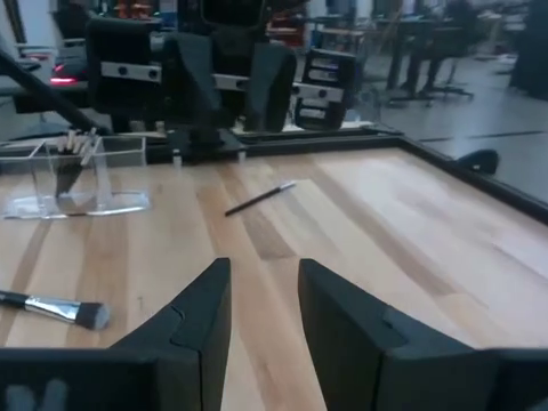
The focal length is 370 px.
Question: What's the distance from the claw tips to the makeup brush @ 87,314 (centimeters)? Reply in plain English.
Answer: The makeup brush @ 87,314 lies roughly 22.9 cm from the fingertips.

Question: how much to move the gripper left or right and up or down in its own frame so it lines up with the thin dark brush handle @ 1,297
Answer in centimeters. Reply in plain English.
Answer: The in-plane displacement from the gripper axis to the thin dark brush handle @ 1,297 amounts to 20.3 cm to the left and 12.4 cm down.

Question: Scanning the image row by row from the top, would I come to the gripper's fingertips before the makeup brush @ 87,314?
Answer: Yes.

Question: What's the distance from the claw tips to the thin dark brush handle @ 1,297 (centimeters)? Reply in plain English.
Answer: The thin dark brush handle @ 1,297 lies roughly 29.1 cm from the fingertips.

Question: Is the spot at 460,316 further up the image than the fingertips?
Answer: No.

